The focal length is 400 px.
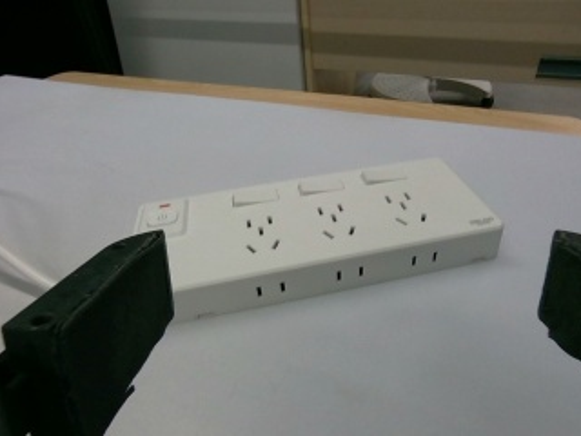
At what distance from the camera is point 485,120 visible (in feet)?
1.39

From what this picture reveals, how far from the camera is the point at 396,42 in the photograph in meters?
1.34

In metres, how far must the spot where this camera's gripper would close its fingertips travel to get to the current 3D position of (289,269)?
0.10

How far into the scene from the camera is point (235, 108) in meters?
0.46

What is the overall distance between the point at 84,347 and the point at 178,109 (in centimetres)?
43.7

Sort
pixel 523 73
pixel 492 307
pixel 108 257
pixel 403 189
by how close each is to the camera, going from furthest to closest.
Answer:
pixel 523 73, pixel 403 189, pixel 492 307, pixel 108 257

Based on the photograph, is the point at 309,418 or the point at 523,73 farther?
the point at 523,73

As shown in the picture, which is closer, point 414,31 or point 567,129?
point 567,129

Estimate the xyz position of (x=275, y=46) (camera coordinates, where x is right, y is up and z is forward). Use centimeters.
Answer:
(-5.5, 64.9, 149.7)

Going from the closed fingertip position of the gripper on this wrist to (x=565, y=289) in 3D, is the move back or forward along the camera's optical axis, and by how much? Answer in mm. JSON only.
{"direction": "back", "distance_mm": 32}

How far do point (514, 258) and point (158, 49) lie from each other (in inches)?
70.79

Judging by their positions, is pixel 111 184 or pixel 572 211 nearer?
pixel 572 211

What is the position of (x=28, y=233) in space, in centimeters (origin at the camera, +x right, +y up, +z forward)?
(-18.7, -1.1, 29.6)

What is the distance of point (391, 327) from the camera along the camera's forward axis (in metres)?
0.20

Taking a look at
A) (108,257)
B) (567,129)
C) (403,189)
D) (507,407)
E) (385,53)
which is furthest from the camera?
(385,53)

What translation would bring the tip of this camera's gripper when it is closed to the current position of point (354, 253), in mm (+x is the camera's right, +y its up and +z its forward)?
(18, -13, 99)

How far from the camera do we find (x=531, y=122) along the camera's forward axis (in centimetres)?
41.1

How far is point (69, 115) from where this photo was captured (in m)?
0.48

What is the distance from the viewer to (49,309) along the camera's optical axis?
2.53 inches

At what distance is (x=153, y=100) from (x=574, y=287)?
0.50m

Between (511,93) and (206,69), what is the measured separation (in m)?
1.39

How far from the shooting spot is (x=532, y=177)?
29.3 centimetres

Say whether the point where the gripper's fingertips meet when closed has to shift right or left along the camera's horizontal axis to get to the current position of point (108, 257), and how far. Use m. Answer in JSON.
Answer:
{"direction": "left", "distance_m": 0.053}

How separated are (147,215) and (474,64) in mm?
1338

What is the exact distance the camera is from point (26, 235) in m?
0.29

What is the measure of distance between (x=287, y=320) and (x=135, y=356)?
136mm

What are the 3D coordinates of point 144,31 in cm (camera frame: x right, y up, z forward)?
(-60.9, 78.2, 169.5)
